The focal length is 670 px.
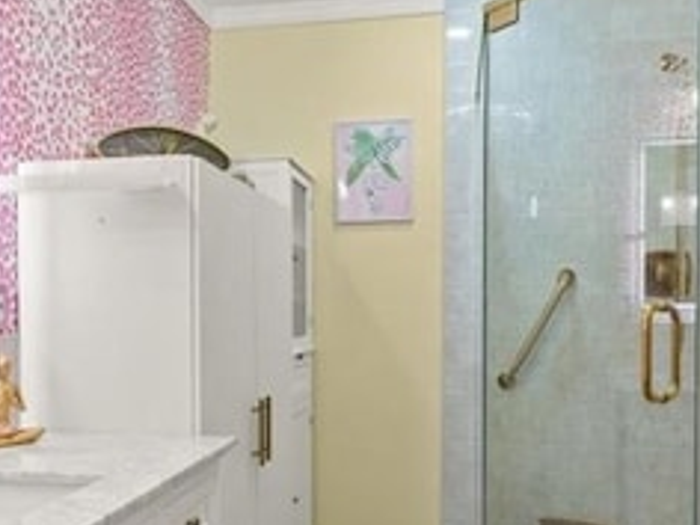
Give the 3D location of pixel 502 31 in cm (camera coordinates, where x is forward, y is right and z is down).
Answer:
(257, 57, -84)

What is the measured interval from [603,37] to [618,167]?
0.48m

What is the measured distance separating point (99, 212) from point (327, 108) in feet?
5.05

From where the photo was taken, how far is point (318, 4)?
121 inches

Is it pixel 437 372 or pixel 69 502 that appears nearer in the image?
pixel 69 502

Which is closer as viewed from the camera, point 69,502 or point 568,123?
point 69,502

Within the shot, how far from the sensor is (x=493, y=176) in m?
2.65

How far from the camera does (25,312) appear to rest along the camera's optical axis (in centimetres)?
175

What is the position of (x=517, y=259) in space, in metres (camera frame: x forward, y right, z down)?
(2.66, 0.67, 0.01)

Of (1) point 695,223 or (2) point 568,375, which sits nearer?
(1) point 695,223

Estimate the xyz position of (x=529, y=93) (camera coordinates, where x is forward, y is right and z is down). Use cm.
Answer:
(264, 70, -63)

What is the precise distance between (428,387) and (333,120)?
49.8 inches

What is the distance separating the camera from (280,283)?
2.36 metres

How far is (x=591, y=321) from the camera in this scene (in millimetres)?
2601

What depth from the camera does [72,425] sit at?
5.56 ft

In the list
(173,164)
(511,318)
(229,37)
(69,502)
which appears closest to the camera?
(69,502)

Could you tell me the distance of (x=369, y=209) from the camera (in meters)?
3.00

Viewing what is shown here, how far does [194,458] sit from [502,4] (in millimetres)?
1961

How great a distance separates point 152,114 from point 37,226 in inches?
36.1

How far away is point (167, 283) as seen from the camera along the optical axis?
1678 millimetres

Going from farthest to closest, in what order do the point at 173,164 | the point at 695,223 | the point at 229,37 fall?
the point at 229,37
the point at 695,223
the point at 173,164

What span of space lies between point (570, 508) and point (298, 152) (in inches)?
75.2

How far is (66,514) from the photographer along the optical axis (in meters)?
0.97
